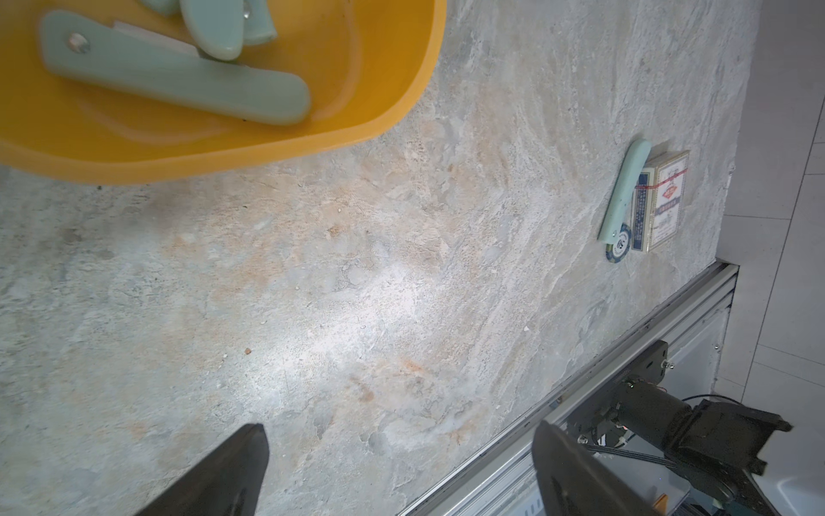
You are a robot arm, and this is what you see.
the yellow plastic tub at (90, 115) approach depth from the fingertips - 2.8 inches
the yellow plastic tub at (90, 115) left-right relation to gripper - left
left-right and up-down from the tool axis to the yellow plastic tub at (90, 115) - left: 5.1 inches, then up: 3.5 inches
